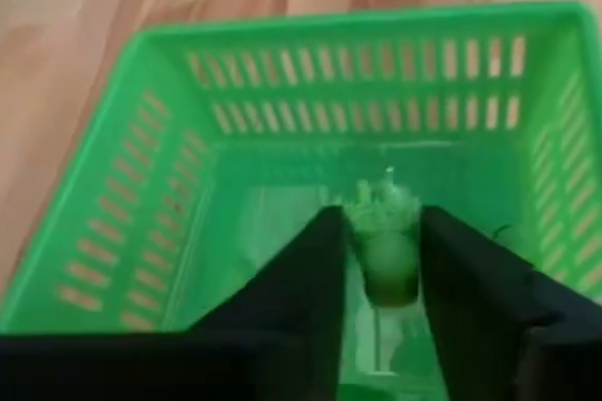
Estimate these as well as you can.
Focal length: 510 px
**Question:** Is the green basket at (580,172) to the gripper's left or to its right?
**Answer:** Looks like right.

**Question:** How far forward, along the gripper's axis, is the green basket from the tips of the jaws?
**Answer:** Approx. 0.028 m.

**Question:** To get my fingers lined up with the green trinket, which way and how far do I move sideways?
**Answer:** Looks like 0.002 m left.

